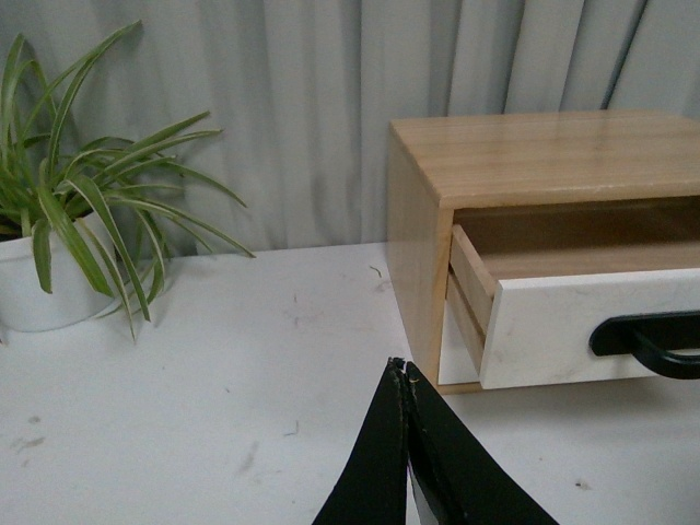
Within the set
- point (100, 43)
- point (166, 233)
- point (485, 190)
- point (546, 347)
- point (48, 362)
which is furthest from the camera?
point (166, 233)

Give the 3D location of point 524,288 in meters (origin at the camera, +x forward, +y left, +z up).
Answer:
(0.236, -0.095, -0.011)

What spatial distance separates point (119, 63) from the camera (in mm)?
541

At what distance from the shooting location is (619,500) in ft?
1.091

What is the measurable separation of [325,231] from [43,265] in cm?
38.6

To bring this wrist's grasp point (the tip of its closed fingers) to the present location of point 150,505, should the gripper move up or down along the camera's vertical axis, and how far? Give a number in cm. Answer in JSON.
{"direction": "down", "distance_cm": 16.4}

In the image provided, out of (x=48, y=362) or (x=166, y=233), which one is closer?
(x=48, y=362)

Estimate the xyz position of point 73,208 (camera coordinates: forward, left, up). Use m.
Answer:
(0.529, 0.337, 0.074)

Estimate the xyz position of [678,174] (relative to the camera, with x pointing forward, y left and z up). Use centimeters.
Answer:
(34.6, -26.4, 7.6)

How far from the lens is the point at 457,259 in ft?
1.065

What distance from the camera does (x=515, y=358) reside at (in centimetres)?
26.3

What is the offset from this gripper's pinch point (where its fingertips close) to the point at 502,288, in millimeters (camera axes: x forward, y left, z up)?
(135, -74, 11)

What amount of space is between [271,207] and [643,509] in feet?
1.790

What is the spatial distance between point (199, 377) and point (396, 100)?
0.414m

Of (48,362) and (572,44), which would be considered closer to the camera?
(48,362)

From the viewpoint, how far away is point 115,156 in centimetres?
56.3

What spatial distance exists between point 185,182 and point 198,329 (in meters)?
0.217

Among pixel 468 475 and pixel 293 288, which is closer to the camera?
pixel 468 475

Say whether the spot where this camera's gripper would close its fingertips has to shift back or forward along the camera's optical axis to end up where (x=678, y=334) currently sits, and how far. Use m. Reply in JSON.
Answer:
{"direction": "forward", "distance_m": 0.156}

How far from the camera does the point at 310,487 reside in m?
0.347

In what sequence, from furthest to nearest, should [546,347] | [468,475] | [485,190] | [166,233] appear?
[166,233], [485,190], [546,347], [468,475]

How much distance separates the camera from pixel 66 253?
0.485 m

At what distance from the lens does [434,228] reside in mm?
336

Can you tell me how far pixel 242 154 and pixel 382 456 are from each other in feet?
1.936

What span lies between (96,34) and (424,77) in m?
0.403

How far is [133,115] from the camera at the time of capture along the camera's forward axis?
22.58 inches

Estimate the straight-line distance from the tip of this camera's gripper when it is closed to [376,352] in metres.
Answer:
0.392
